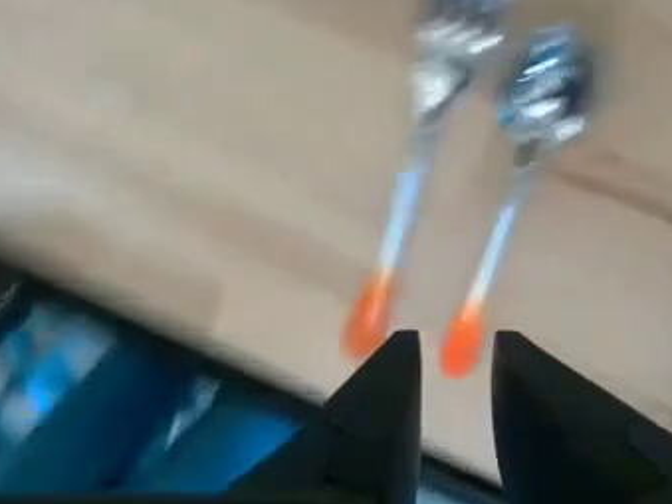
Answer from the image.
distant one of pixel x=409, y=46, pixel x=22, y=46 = Pixel x=22, y=46.
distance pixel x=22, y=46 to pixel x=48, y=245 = 4.2 inches.
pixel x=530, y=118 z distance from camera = 8.8 inches.
